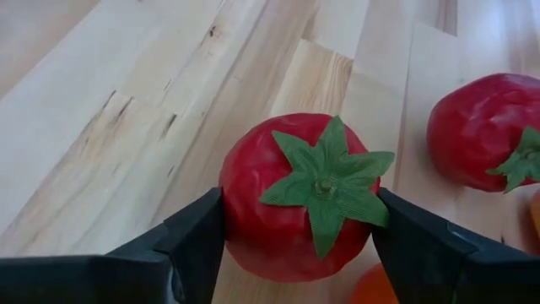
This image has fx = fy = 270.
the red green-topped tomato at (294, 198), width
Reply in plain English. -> Edge to edge, the red green-topped tomato at (294, 198) spans 5.2 cm.
